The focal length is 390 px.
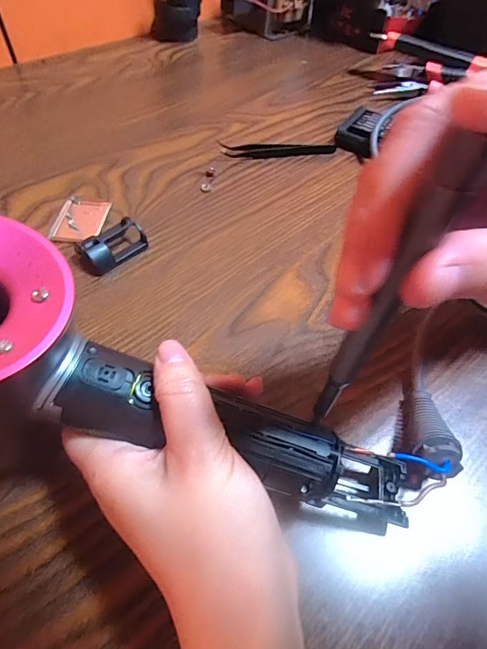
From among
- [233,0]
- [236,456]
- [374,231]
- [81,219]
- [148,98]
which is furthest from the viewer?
[233,0]

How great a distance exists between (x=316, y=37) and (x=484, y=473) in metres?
0.61

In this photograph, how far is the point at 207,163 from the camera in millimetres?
359

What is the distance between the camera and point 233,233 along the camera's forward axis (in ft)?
1.02

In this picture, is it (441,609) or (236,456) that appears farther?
(441,609)

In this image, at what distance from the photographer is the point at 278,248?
0.989 feet

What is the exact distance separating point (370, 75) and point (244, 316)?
1.358 feet

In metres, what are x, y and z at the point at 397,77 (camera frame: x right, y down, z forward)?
(0.176, -0.283, 0.445)

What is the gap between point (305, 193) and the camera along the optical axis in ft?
1.13

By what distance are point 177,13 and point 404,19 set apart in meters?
0.29

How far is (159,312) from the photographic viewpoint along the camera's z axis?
258 millimetres

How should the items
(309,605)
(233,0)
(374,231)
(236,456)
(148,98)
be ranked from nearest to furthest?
(374,231) → (236,456) → (309,605) → (148,98) → (233,0)

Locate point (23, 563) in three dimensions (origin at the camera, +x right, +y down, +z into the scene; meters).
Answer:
(-0.097, 0.105, 0.171)

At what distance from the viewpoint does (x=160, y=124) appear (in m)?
0.39

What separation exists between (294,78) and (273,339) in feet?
1.26

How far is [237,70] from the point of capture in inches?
18.79

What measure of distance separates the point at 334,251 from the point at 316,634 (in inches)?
9.31

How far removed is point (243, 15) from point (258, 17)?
2.0 cm

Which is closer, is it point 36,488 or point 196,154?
point 36,488

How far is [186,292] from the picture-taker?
269mm

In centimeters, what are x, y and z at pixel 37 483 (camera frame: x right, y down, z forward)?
(-10.1, 7.8, 19.1)

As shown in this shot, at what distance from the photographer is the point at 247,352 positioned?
24.4 centimetres

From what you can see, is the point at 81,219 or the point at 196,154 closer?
the point at 81,219
